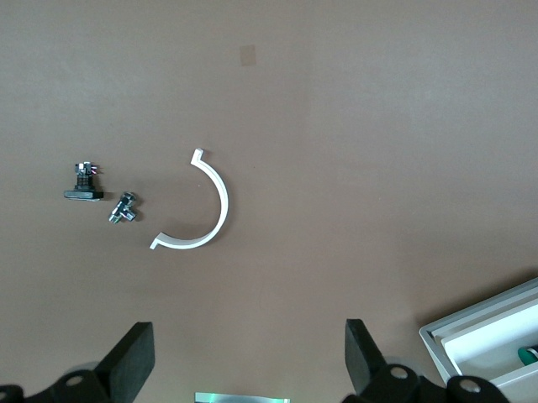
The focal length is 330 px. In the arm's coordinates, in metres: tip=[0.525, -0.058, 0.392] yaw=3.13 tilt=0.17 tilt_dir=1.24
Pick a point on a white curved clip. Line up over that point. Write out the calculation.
White curved clip: pixel (224, 201)
Going straight down, the gripper lands at: (277, 184)
Error right in the image ~ -0.089 m
Error up in the image ~ -0.024 m
Image right, in the arm's axes = (cos(yaw), sin(yaw)) = (cos(3.13), sin(3.13)) = (-1.000, 0.012)
Image up, in the arm's axes = (-sin(yaw), cos(yaw)) = (-0.012, -1.000)
Move = error right * image right + error up * image up = -0.089 * (-1.000, 0.012) + (-0.024) * (-0.012, -1.000) = (0.089, 0.023) m
Goal = tip + move = (0.525, -0.058) + (0.089, 0.023) = (0.614, -0.035) m
Length of the move = sqrt(0.089**2 + 0.023**2) = 0.092 m
Lined up before moving (within 0.02 m)? 0.092 >= 0.02, so no
